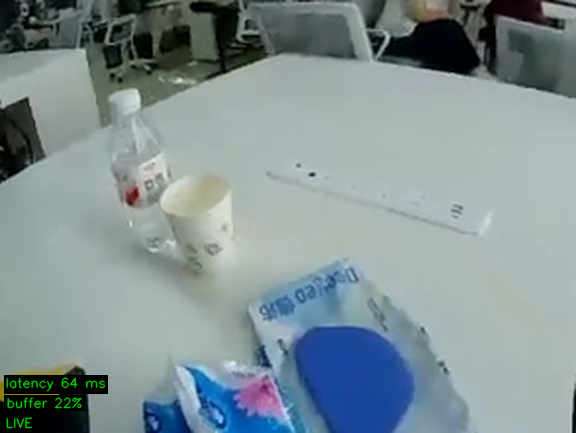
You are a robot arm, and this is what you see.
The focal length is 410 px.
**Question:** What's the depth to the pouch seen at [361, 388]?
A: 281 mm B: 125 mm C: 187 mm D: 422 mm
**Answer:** A

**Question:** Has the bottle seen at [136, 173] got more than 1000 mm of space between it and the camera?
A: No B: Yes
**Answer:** A

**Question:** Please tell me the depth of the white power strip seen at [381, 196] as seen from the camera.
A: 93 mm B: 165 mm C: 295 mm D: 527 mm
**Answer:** D

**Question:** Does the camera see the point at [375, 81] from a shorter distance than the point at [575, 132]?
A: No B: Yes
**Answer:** A

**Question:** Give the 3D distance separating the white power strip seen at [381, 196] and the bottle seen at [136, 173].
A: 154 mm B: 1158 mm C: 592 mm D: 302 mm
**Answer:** D

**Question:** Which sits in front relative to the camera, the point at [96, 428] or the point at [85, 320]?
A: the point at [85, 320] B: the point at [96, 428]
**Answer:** B

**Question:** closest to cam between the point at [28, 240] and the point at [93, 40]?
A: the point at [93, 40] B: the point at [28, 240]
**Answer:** B

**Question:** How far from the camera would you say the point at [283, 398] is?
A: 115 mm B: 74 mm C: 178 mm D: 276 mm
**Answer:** D

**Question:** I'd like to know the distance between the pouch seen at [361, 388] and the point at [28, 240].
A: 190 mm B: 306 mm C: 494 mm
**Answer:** C

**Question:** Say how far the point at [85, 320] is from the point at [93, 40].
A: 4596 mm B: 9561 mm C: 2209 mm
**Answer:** A

